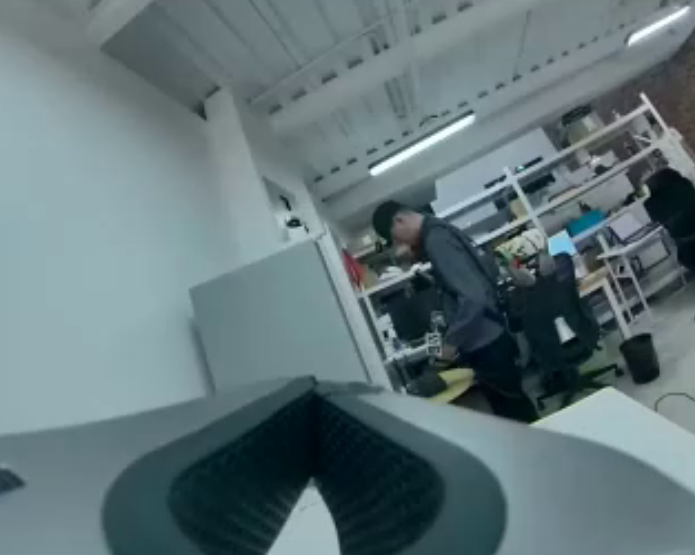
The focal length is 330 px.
is the spot at (540, 85) more distant from the lens than the spot at (467, 325)
1) Yes
2) No
Answer: 1
Which of the spot at (347, 167) and the spot at (180, 65) is at the greater distance from the camera?
1) the spot at (347, 167)
2) the spot at (180, 65)
Answer: 1
Range to the spot at (276, 34)?
1) 1.7 m
2) 7.1 m
3) 3.5 m
4) 0.9 m
Answer: 1
From the viewpoint of this shot, is the spot at (418, 116) under 8 m away?
1) Yes
2) No
Answer: 1
Checking: how far is the spot at (89, 83) from my camera right now?
1) 1.5 m
2) 1.1 m
Answer: 2
